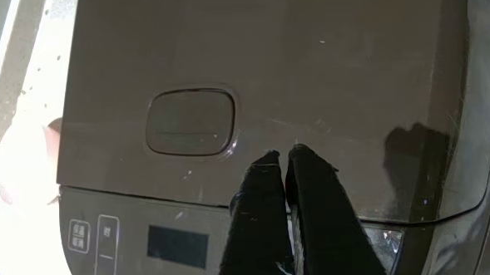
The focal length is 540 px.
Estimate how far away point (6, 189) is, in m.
0.728
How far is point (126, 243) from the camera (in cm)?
29.3
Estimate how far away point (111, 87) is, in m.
0.308
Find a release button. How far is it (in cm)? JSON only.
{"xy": [190, 122], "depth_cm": 26.3}
